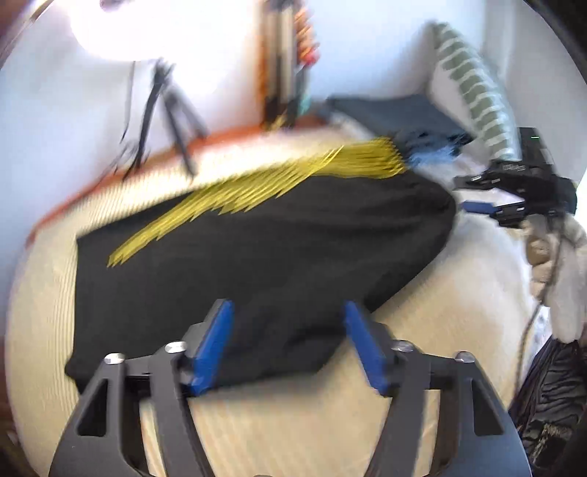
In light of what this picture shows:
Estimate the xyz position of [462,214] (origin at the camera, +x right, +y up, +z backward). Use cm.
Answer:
(25.1, 4.2, -25.6)

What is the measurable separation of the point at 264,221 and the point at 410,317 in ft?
0.547

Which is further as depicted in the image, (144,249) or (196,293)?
(144,249)

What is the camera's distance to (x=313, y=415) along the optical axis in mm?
121

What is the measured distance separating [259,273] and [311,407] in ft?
0.371

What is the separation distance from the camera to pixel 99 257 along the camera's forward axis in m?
0.192

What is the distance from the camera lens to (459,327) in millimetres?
158

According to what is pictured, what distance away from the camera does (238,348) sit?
0.451ft

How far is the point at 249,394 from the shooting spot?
0.129 meters

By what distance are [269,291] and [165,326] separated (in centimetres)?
8.9

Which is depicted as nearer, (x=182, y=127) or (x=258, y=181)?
(x=258, y=181)

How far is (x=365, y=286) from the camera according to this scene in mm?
172

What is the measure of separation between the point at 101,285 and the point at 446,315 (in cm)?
34.2

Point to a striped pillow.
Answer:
[473,84]

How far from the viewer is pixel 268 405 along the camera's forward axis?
125 mm

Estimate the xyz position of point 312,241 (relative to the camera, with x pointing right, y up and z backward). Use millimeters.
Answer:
(21, 1, -208)

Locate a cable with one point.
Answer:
(527, 329)

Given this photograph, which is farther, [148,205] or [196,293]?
[148,205]

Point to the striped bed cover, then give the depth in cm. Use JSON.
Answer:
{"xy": [293, 421], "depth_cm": 11.8}

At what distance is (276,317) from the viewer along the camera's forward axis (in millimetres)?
147
